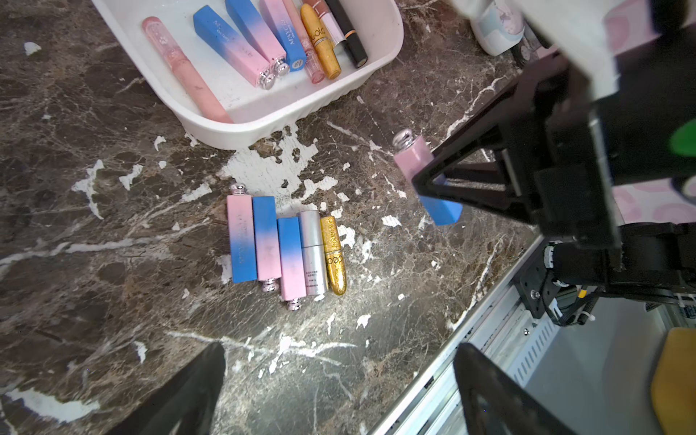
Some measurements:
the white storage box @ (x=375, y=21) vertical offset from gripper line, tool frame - up 15 cm
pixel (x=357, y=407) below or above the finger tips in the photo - below
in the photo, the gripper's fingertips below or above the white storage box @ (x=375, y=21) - below
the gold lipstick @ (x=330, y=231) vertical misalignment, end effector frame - down 3 cm
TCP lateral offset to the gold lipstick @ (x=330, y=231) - left 1 cm
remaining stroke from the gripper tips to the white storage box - 27 cm
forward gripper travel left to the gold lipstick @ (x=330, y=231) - 15 cm
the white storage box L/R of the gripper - right
